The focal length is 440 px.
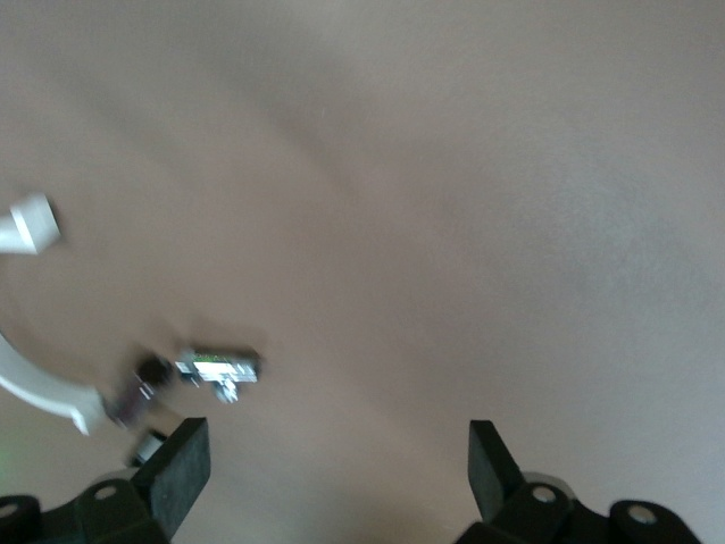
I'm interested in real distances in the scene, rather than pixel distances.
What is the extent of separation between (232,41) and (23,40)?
124 millimetres

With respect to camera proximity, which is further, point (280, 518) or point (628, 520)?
point (280, 518)

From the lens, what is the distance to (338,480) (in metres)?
0.401

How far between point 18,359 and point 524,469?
43.9 cm

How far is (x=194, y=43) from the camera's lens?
24.7 centimetres

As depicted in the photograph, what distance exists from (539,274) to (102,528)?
0.266 meters

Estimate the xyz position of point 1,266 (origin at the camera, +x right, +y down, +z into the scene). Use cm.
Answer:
(-27.2, -0.4, 33.1)

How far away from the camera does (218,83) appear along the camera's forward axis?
0.255 meters

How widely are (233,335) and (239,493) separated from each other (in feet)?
0.623

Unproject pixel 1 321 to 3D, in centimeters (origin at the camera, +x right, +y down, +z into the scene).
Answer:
(-29.3, 4.1, 35.7)

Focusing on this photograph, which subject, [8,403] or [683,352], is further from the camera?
[8,403]

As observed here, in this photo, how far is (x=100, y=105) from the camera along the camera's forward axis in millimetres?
268

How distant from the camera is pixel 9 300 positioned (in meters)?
0.345

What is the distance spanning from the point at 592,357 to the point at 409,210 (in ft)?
0.564

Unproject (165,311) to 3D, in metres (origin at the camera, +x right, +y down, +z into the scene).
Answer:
(-0.150, 0.030, 0.334)

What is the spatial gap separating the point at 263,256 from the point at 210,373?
0.339 feet

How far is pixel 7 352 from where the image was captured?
36.5 centimetres

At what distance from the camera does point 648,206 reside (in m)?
0.261

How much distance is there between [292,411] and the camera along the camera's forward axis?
1.205ft

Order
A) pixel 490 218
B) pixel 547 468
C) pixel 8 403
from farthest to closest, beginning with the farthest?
pixel 8 403, pixel 547 468, pixel 490 218

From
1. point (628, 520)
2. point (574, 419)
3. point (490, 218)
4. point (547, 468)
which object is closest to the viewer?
point (628, 520)

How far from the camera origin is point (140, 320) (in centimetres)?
34.1

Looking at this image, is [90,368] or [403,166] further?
[90,368]
